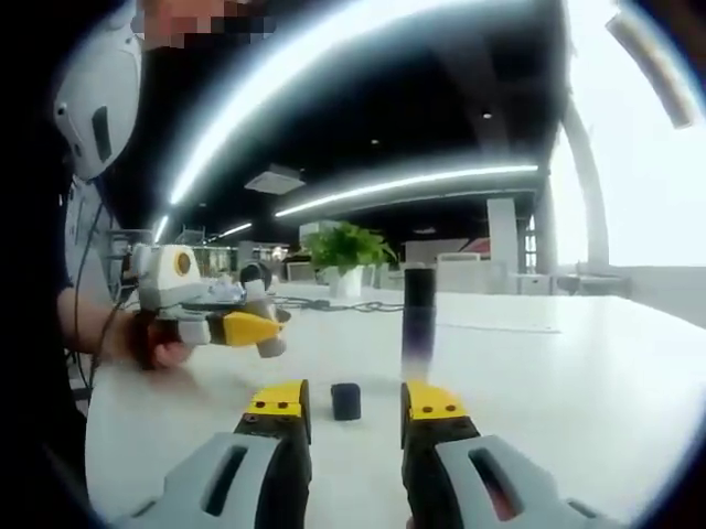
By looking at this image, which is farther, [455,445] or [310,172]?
[310,172]

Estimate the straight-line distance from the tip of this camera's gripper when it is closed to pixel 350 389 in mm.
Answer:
57

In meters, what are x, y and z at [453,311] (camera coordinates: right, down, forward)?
(0.247, 0.111, 0.603)

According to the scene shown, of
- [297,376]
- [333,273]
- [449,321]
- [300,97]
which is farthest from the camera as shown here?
[300,97]

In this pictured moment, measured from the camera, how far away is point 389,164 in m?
3.48

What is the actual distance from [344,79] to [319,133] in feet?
3.37

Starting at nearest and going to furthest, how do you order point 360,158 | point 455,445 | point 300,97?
point 455,445, point 300,97, point 360,158

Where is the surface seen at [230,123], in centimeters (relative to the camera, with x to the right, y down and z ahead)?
(-168.0, -184.6, 215.1)

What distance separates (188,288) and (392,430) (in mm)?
244

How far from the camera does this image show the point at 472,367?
252 mm

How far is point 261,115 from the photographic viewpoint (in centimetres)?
215.0

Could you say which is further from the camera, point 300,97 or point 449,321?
point 300,97

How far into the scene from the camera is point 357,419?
0.17 metres

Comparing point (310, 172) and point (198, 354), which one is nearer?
point (198, 354)

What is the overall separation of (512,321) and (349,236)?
647mm

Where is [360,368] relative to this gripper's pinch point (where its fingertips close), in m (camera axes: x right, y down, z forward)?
(-0.016, 0.067, 0.146)

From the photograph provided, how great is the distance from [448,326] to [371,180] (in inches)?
157.07

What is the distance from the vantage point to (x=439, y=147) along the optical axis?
114.21 inches

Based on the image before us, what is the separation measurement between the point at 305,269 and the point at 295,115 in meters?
2.34

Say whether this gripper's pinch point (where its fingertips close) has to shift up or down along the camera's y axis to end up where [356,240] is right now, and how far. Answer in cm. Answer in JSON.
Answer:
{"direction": "up", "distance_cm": 17.1}

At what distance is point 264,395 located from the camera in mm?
85

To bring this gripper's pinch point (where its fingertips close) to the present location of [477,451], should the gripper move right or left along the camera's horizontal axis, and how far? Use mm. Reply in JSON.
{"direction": "right", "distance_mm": 22}

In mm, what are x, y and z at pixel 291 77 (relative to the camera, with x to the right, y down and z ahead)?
(-712, -1912, 1641)

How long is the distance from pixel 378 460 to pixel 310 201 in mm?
4977

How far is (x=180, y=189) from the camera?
11.154ft

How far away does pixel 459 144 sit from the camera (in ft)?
9.07

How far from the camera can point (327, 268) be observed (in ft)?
3.13
